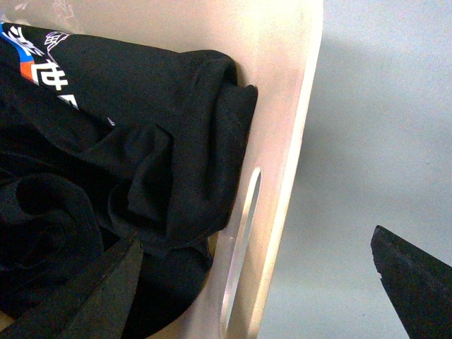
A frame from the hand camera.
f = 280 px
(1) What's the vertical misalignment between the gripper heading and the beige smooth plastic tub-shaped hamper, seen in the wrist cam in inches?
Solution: 2.2 inches up
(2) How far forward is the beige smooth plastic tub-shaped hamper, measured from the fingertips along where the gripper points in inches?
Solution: about 4.6 inches
